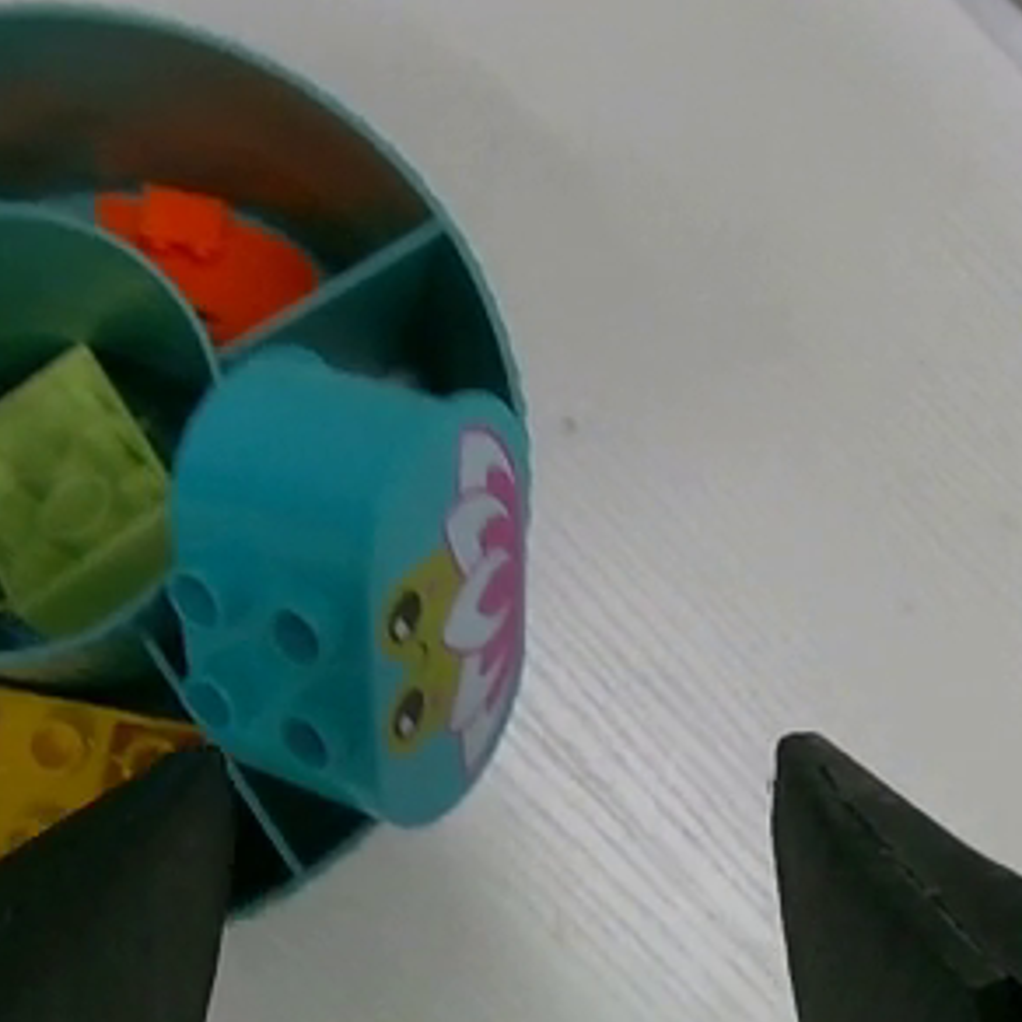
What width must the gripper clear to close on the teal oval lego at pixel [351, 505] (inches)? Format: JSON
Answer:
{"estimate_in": 1.9}
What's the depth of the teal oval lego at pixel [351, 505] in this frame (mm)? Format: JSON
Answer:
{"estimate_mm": 162}
